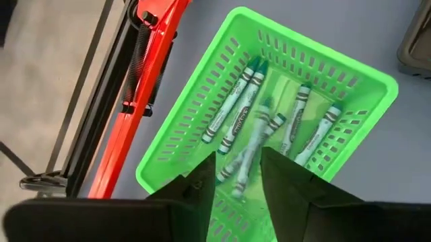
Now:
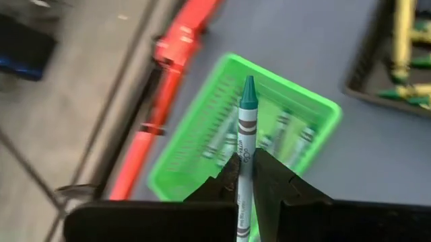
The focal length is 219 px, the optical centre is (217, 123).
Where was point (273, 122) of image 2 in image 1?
[290, 99]
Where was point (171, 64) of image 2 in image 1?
[155, 22]
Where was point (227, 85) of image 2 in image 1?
[232, 51]
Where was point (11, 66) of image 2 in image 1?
out of view
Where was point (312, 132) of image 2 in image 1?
[337, 112]
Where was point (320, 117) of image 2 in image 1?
[357, 94]
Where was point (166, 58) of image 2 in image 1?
[148, 12]
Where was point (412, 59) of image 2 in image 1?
out of view
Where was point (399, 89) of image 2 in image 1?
out of view
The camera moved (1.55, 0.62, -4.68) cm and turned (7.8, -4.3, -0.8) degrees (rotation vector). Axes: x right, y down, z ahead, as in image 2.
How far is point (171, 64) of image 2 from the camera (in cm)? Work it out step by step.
Same point in image 1: (155, 22)
Lens distortion: small
Corrected for the turn = (155, 22) rotated by (-7.8, 4.3, 0.8) degrees = (176, 57)
Parallax in y = 57 − 64 = -7 px, too small to triangulate
Estimated depth ≈ 24.0 cm
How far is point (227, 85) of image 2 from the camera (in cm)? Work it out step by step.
Same point in image 1: (232, 51)
Lens distortion: small
Corrected for the turn = (232, 51) rotated by (-7.8, 4.3, 0.8) degrees = (249, 83)
Parallax in x = 249 − 227 = 22 px
Pixels from centre = 249 − 217 = 32 px
Depth = (focal length × move right − pixels from centre × move ahead) ÷ parallax = (219 × 1.55 − 32 × (-4.68)) ÷ 22 = (339.45 − (-149.76)) ÷ 22 = 489.21 ÷ 22 = 22.2 cm
